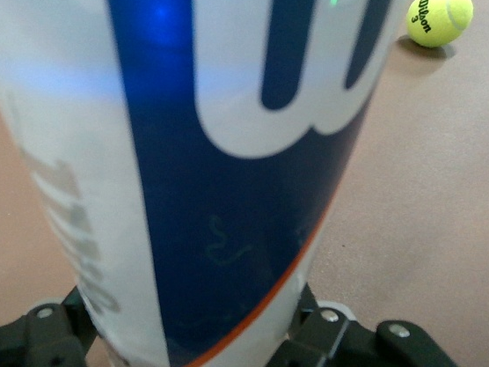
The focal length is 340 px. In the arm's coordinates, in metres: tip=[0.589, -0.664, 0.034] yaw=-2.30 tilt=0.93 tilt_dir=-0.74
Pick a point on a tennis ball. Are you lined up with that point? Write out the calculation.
Tennis ball: at (440, 14)
Where the gripper would land if it went straight down: (200, 323)
Gap right in the picture ≈ 0.277 m
Gap up in the picture ≈ 0.335 m
Picture right, in the arm's axes = (cos(yaw), sin(yaw)) = (cos(-2.30), sin(-2.30)) = (-0.666, -0.746)
Picture up, in the arm's axes = (-sin(yaw), cos(yaw)) = (0.746, -0.666)
Move = gap right · picture right + gap up · picture up = 0.277 · (-0.666, -0.746) + 0.335 · (0.746, -0.666) = (0.065, -0.430) m
Target = tip + move = (0.589, -0.664) + (0.065, -0.430) = (0.654, -1.094) m
Length of the move = √(0.065² + (-0.430)²) = 0.435 m
Lined up (within 0.02 m)? 0.435 ≥ 0.02, so no
